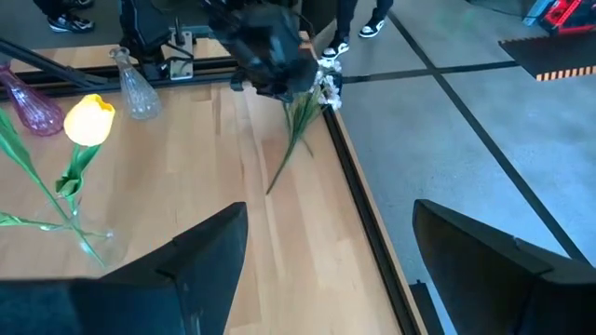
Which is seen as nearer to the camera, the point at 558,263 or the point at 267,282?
the point at 558,263

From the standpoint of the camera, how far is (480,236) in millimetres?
77

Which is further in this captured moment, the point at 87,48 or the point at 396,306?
the point at 87,48

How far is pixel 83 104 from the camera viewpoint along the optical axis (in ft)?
0.837

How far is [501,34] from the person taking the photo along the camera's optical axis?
2.492m

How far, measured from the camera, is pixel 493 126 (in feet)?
6.101

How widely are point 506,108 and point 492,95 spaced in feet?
0.440

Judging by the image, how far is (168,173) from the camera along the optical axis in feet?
1.878

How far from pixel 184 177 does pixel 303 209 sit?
0.230m

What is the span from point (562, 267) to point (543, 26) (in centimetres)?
345.7

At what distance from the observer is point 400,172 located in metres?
1.624

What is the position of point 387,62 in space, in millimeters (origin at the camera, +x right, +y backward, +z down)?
(661, -2196, -742)

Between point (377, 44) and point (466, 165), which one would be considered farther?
point (377, 44)

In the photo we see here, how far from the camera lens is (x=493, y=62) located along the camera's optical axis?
225.5 cm

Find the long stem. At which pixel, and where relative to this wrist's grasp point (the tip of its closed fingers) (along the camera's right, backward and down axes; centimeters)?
(290,145), offset (-2.4, -51.4, -5.9)

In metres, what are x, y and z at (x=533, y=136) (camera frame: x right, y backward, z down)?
(1.430, -1.822, -0.174)

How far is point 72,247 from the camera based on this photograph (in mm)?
482

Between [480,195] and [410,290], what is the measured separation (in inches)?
52.82
